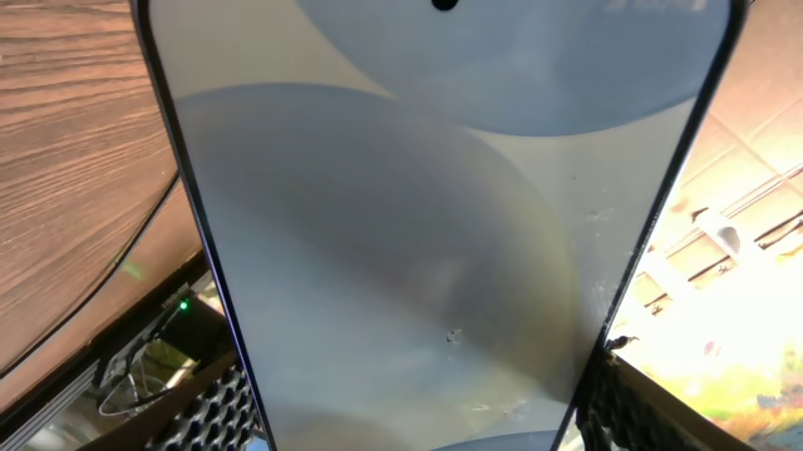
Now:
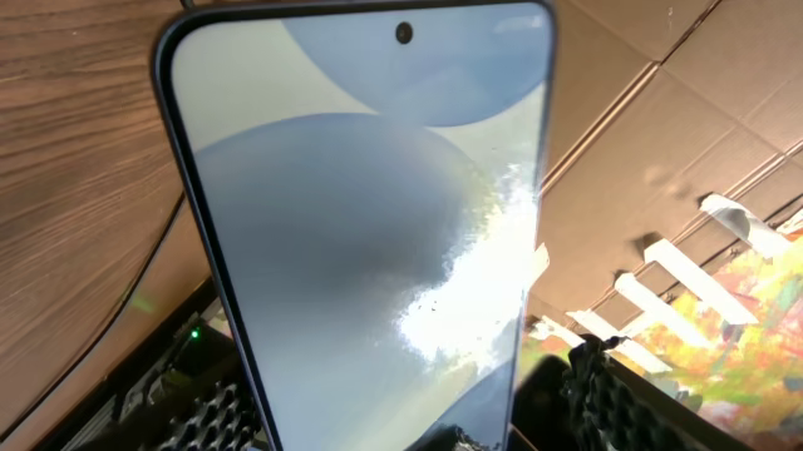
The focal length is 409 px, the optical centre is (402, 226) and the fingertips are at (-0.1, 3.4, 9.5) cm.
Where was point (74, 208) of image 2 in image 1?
[78, 158]
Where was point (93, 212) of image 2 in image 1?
[96, 165]
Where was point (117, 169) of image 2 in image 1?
[125, 122]
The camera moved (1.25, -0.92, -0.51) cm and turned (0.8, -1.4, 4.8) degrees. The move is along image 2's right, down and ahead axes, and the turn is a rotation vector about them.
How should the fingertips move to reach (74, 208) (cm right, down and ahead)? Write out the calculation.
In image 1: (78, 158)
Lens distortion: small
With the camera's turn undone = (78, 158) rotated by (-0.8, 1.4, -4.8) degrees = (90, 191)
Disparity in y = 191 - 208 = -17 px
Pixels from centre = 191 - 226 = -35 px
Depth = (focal length · move down - pixels from centre · move ahead) / disparity = (409 · (-0.92) - (-35) · (-0.51)) / (-17) = (-376.28 - 17.85) / (-17) = -394.13 / (-17) = 23.2 cm
Right of the camera ≈ -18.9 cm
Down from the camera ≈ -1.0 cm
Offset = (right, down, depth) - fingertips = (-18.9, -1.0, 23.2) - (-0.1, 3.4, 9.5) = (-18.8, -4.4, 13.7) cm
Between the fingers? no
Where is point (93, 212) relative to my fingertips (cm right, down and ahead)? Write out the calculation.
In image 1: (96, 165)
Lens distortion: small
With the camera's turn undone = (96, 165) rotated by (-0.8, 1.4, -4.8) degrees = (108, 197)
Disparity in x = 108 - 93 = 15 px
Pixels from centre = 108 - 402 = -294 px
Depth = (focal length · move right - pixels from centre · move ahead) / disparity = (409 · 1.25 - (-294) · (-0.51)) / 15 = (511.25 - 149.94) / 15 = 361.31 / 15 = 24.1 cm
Right of the camera ≈ -18.4 cm
Down from the camera ≈ -0.8 cm
Offset = (right, down, depth) - fingertips = (-18.4, -0.8, 24.1) - (-0.1, 3.4, 9.5) = (-18.3, -4.2, 14.6) cm
Between the fingers? no
